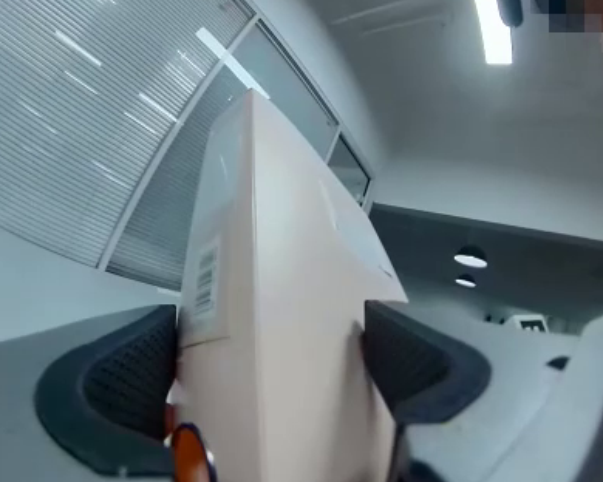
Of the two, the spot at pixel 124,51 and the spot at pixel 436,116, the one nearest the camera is the spot at pixel 124,51.
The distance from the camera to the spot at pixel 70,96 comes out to 515 mm.
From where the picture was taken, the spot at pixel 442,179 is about 2164 mm away.
